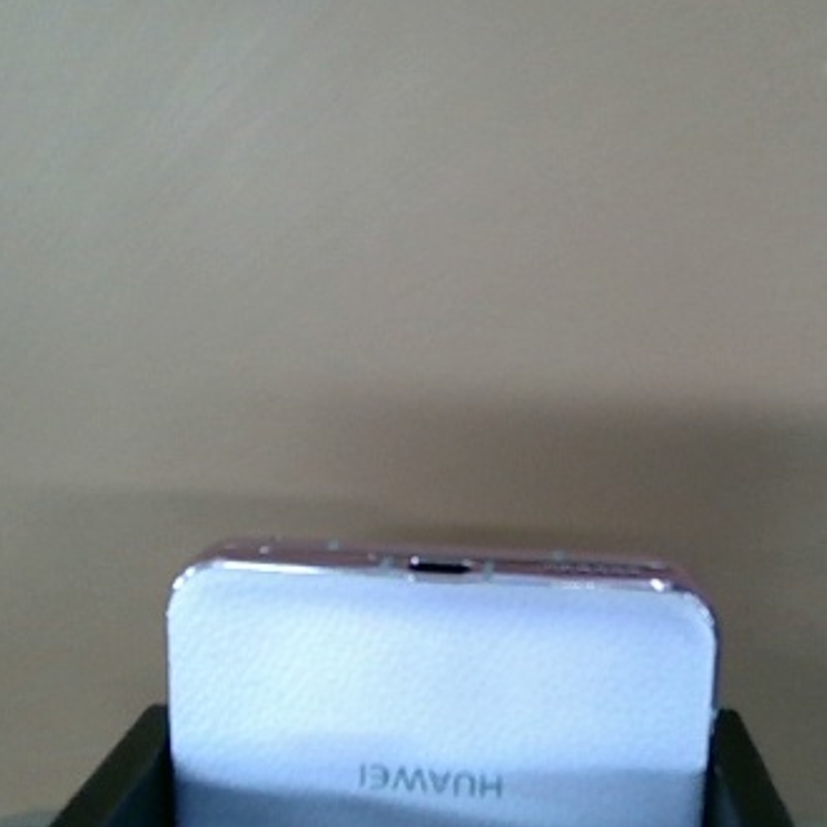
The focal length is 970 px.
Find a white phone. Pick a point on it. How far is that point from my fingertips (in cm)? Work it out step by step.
Where the fingertips would meet: at (450, 745), depth ~ 16.4 cm
White phone: at (444, 750), depth ~ 13.2 cm
Ahead = object depth - fingertip depth = 13.2 - 16.4 = -3.2 cm
Right of the fingertips ~ 0.1 cm
Down from the fingertips ~ -1.1 cm
Straight-line distance = sqrt(ahead**2 + right**2 + down**2) = sqrt((-3.2)**2 + 0.1**2 + (-1.1)**2) = 3.4 cm
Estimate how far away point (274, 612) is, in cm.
13.2
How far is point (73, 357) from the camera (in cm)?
20.2
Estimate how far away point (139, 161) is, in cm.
19.7
